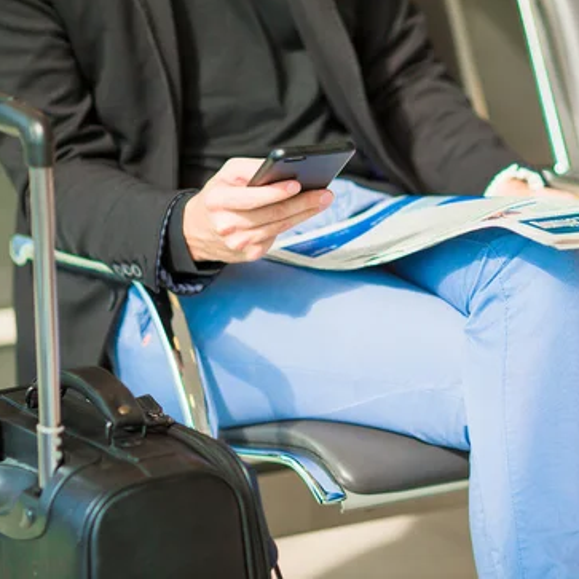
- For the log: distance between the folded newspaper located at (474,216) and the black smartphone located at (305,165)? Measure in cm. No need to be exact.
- Close to 20 cm.
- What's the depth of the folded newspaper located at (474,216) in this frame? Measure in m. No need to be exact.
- 1.87 m from the camera.
